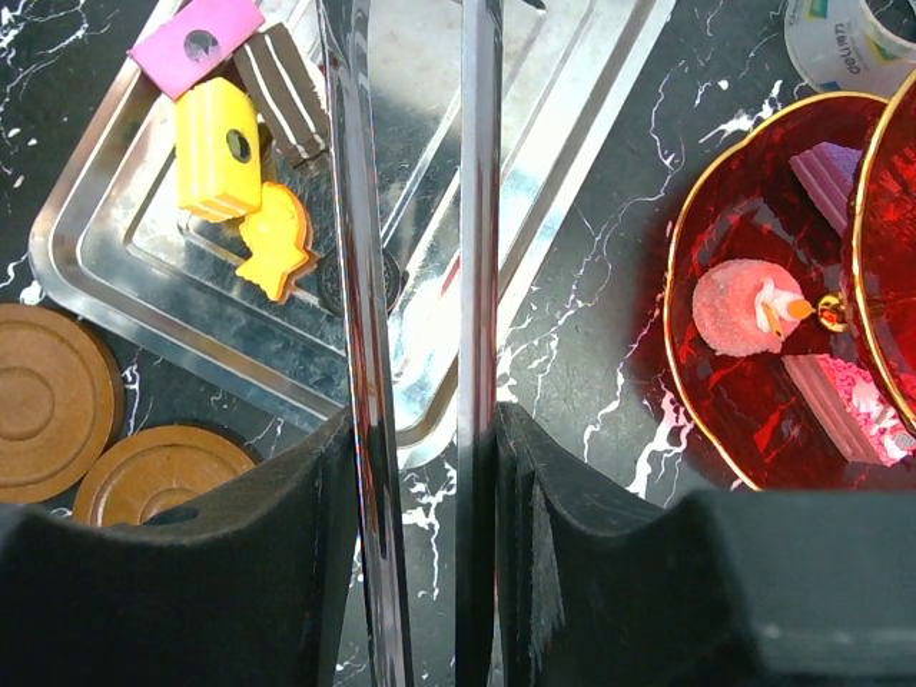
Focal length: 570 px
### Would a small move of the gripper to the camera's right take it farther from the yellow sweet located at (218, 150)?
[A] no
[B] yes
[B] yes

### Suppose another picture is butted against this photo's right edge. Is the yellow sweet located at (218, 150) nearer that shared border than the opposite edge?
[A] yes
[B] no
[B] no

